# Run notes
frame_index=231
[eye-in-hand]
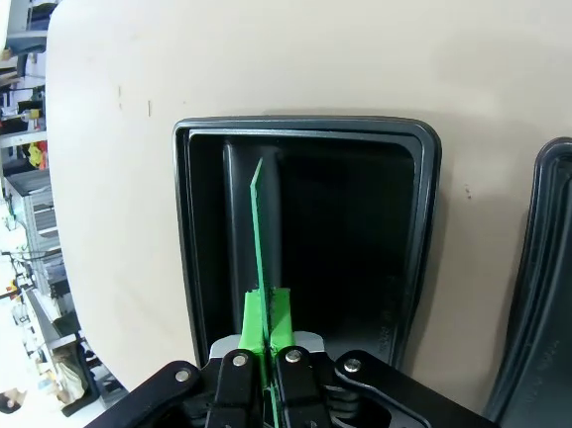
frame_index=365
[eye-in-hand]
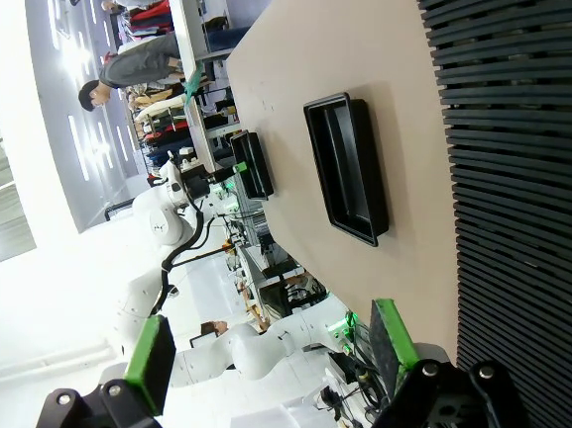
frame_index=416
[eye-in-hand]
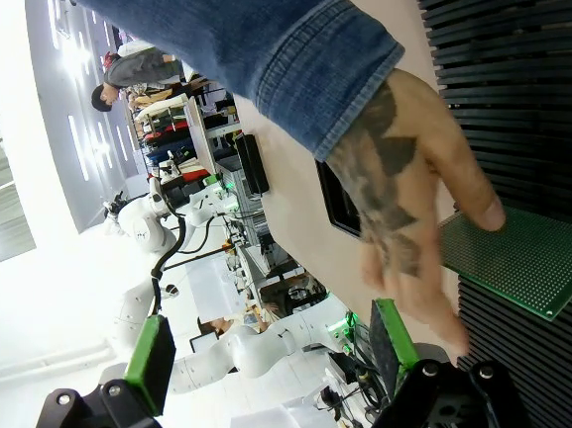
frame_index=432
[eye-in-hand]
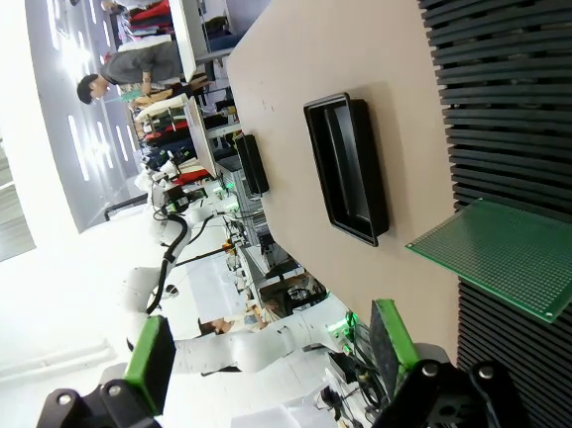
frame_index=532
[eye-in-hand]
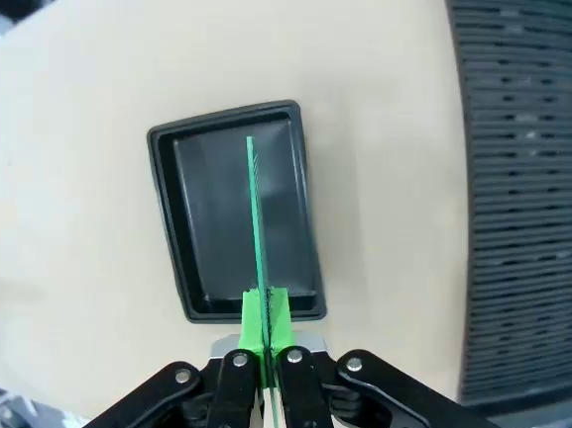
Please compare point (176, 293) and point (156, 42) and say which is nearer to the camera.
Point (156, 42)
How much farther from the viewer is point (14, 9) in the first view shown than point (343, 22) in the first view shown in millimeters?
About 720mm
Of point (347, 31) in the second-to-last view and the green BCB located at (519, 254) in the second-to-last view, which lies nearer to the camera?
The green BCB located at (519, 254) in the second-to-last view
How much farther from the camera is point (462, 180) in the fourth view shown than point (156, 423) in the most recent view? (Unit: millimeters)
187mm
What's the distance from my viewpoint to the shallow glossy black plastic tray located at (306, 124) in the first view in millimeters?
About 131mm
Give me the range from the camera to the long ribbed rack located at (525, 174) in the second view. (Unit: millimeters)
About 205mm
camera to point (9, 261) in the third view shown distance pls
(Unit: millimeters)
About 3339mm
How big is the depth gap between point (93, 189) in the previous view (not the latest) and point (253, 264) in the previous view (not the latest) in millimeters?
About 1788mm
